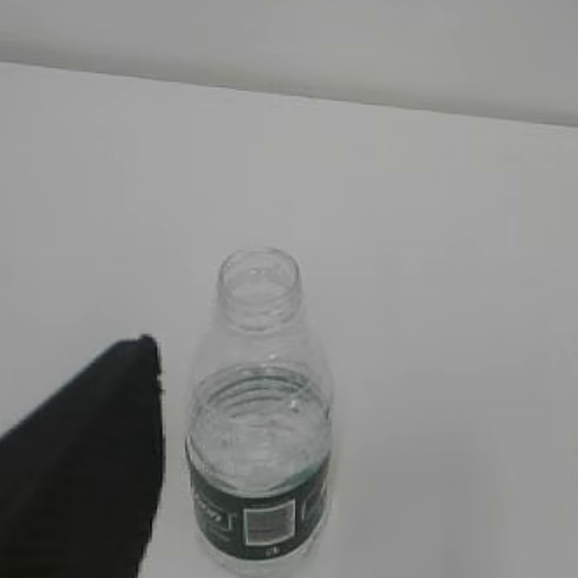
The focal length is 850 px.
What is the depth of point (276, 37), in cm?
65.4
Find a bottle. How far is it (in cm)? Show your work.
Pixel: (257, 414)
Endpoints: (191, 405), (330, 405)
Span in pixels = 330 − 191 = 139 px
True span ≈ 5.4 cm
Depth = focal length × true span ÷ span in pixels = 850 × 5.4 ÷ 139 = 33.0 cm
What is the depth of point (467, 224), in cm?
57.9
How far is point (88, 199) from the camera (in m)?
0.567
